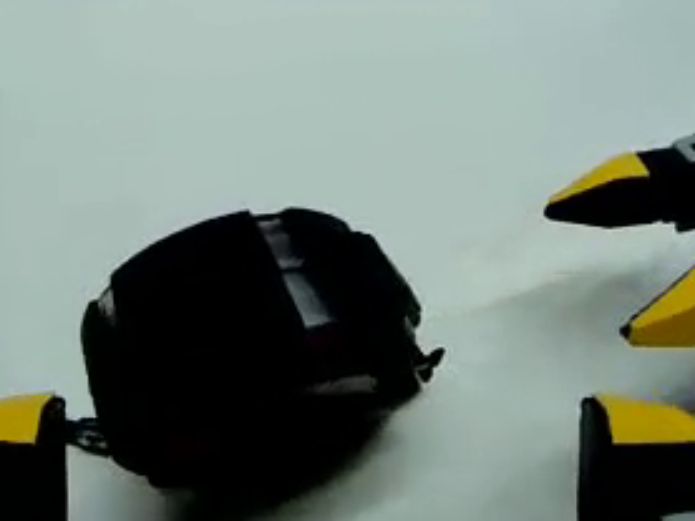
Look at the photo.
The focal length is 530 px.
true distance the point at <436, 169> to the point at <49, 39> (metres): 0.262
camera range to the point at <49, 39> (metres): 0.287
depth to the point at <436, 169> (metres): 0.274
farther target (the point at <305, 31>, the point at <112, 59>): point at <305, 31>
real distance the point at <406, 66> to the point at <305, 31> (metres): 0.076
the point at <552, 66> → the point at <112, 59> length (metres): 0.330
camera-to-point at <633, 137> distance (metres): 0.342
